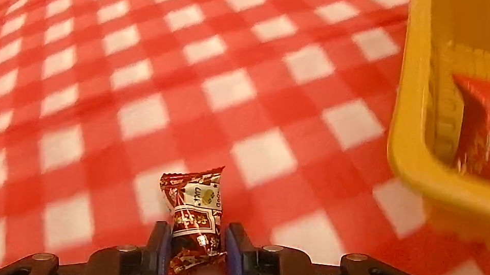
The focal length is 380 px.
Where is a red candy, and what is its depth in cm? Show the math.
Position in the image: (195, 222)
Opposite edges: (190, 172), (200, 266)
Span in pixels = √((200 − 190)² + (266 − 172)²) = 95 px
True span ≈ 3.8 cm
Depth = focal length × true span / span in pixels = 380 × 3.8 / 95 = 15.2 cm
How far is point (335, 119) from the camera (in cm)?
21.0
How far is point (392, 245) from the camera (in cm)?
15.8
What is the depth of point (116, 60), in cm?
28.9
